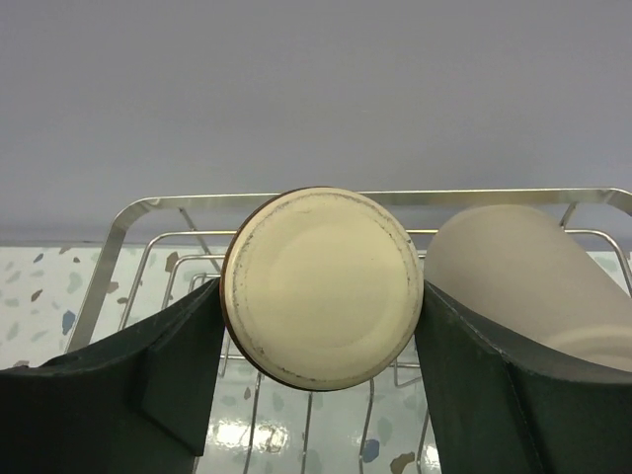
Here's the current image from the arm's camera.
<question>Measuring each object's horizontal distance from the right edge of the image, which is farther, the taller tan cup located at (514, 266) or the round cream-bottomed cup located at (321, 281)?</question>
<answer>the round cream-bottomed cup</answer>
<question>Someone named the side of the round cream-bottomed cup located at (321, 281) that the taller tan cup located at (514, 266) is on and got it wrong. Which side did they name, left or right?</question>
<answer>left</answer>
